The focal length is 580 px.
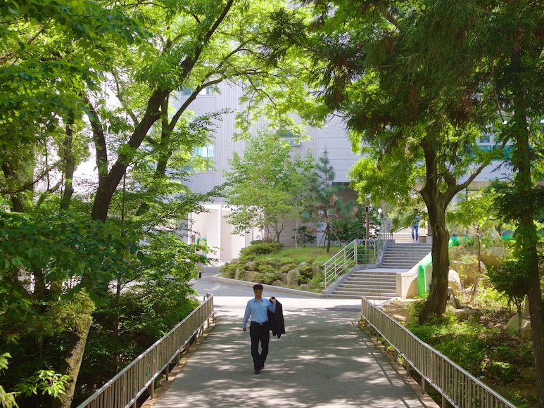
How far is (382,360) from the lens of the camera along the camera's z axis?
12274 millimetres

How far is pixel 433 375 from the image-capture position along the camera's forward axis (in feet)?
28.8

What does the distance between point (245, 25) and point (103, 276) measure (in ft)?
43.2

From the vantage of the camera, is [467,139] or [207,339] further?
[207,339]

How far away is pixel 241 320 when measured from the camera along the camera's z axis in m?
19.3

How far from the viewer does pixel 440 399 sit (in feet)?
30.5

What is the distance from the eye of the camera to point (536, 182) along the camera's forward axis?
18516 millimetres

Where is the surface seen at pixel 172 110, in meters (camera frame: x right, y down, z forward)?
(-3.80, -3.58, 22.39)

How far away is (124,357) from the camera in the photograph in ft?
43.2

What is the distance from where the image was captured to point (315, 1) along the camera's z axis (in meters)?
11.7

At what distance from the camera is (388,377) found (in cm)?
1060

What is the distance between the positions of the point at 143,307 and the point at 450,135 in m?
8.96

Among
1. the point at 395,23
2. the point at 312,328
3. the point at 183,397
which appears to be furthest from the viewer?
the point at 312,328

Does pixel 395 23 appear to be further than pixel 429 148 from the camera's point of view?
No

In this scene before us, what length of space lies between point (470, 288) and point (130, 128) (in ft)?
53.4

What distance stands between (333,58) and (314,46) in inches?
28.4

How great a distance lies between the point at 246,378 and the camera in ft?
35.0

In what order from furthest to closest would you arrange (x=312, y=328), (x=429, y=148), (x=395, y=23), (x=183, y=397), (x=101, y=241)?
(x=312, y=328) → (x=429, y=148) → (x=395, y=23) → (x=183, y=397) → (x=101, y=241)

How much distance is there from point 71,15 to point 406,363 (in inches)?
337

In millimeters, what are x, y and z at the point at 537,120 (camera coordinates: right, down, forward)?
(5614, -1766, 11928)

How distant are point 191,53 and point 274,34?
1745 millimetres

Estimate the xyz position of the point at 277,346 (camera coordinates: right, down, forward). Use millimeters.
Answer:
(142, 3487, 14122)
